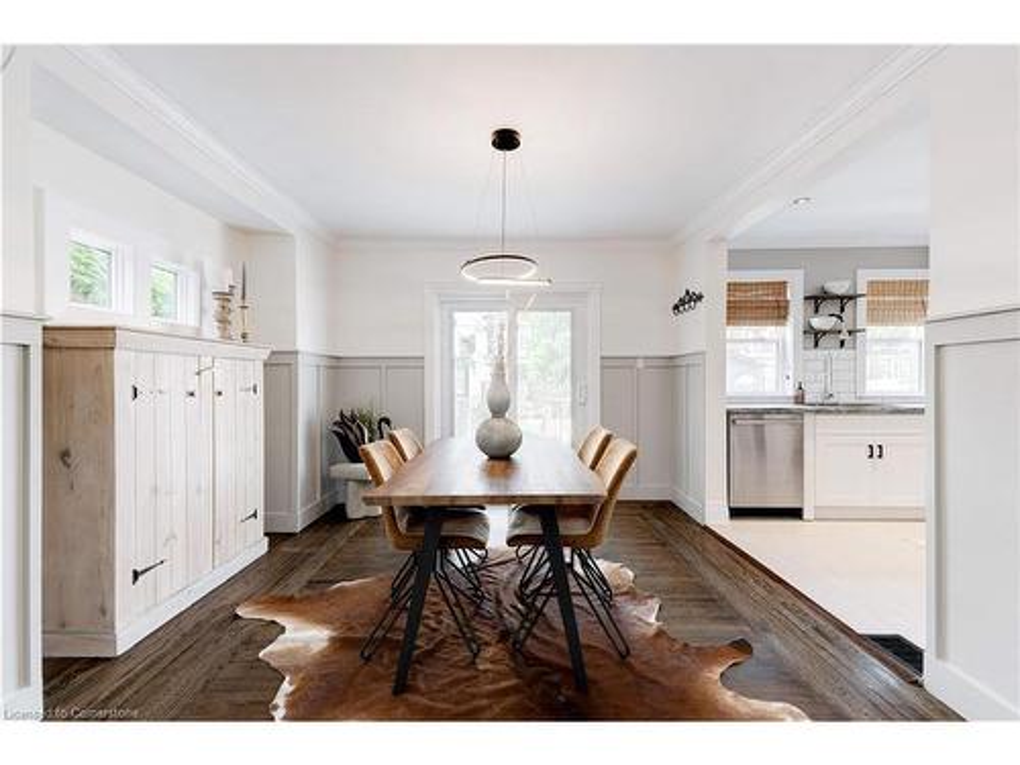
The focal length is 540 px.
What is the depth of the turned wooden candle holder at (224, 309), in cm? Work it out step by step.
Endpoints: (222, 289), (227, 339)
True size ≈ 32.8 cm
Size in pixels = √((227 - 222)² + (339 - 289)²) = 50 px
Depth = focal length × true size / size in pixels = 540 × 32.8 / 50 = 354.2 cm
